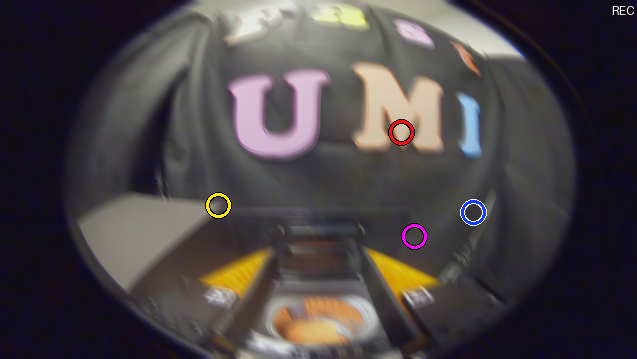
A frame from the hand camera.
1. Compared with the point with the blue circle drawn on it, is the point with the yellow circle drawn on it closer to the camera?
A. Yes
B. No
A
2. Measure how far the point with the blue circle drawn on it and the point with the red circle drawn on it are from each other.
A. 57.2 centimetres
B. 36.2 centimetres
A
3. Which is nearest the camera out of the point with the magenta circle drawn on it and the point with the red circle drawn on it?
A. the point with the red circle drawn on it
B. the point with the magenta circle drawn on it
A
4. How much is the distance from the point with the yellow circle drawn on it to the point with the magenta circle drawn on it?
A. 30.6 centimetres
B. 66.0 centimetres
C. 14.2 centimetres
B
